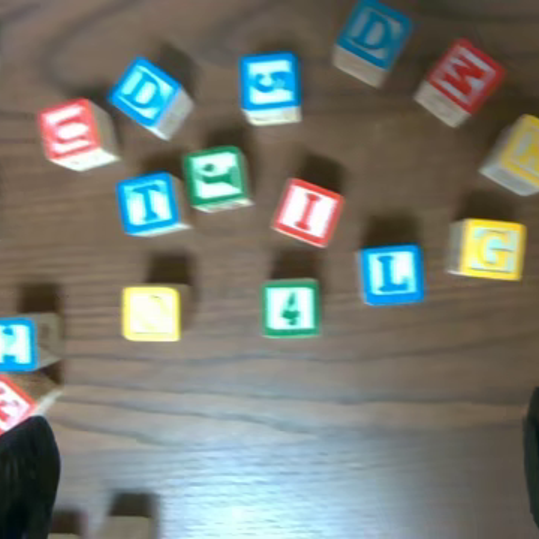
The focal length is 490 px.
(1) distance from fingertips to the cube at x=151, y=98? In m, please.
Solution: 0.230 meters.
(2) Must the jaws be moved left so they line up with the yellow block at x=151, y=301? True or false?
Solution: True.
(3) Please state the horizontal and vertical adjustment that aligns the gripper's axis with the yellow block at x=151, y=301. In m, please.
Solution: Left 0.070 meters, down 0.060 meters.
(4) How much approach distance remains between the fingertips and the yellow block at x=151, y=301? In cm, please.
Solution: 16.8 centimeters.
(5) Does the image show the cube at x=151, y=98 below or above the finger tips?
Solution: Above.
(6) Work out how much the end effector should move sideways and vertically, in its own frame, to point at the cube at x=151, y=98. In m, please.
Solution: Left 0.070 meters, up 0.045 meters.
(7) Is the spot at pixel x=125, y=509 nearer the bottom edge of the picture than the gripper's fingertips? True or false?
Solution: True.
